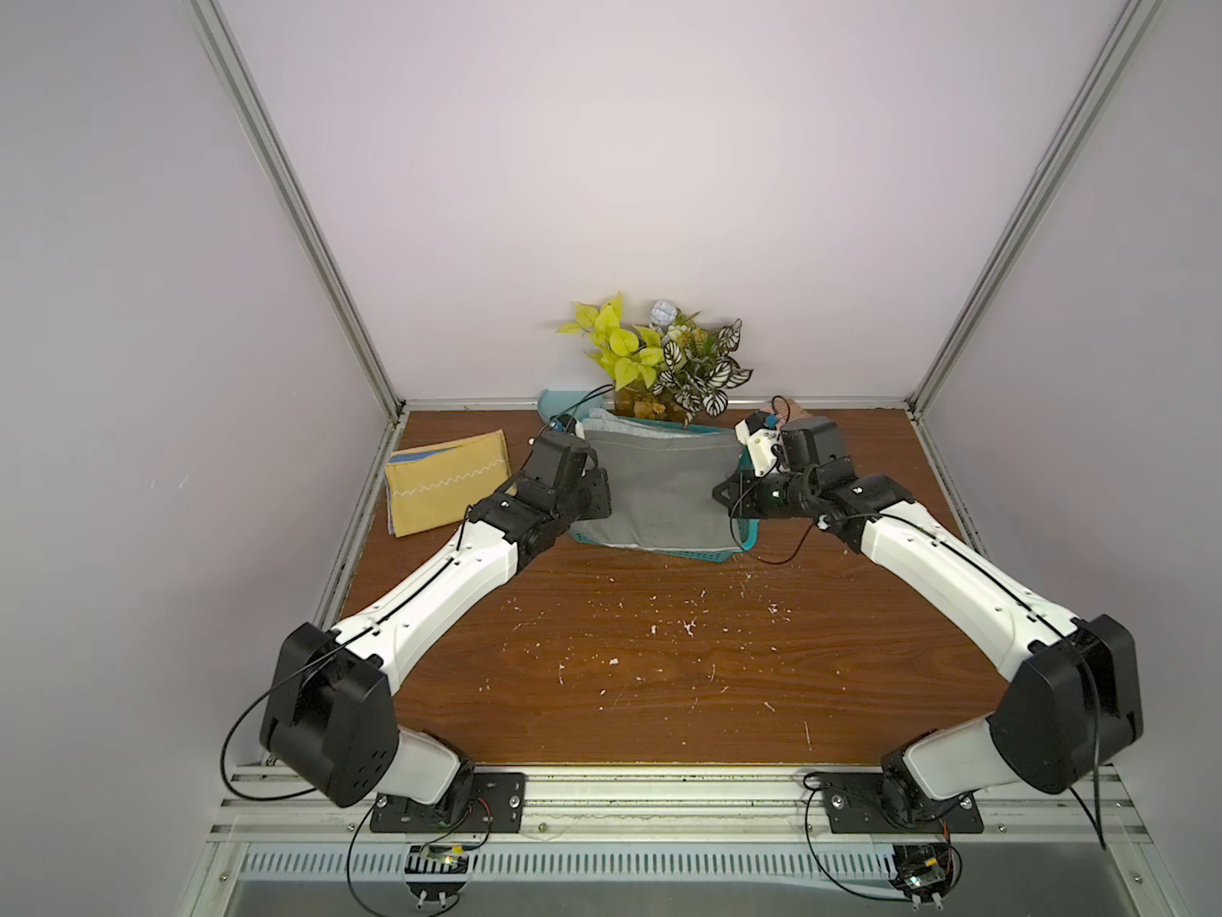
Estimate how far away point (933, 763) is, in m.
0.61
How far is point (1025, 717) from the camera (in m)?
0.44
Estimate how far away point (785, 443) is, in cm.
65.9
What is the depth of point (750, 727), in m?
0.81
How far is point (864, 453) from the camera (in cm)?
116.4
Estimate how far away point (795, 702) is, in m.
0.83
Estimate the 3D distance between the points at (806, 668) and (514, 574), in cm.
53.7
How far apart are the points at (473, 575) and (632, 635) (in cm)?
44.7
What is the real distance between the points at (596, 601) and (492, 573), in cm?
41.6
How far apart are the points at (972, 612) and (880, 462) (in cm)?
69.6
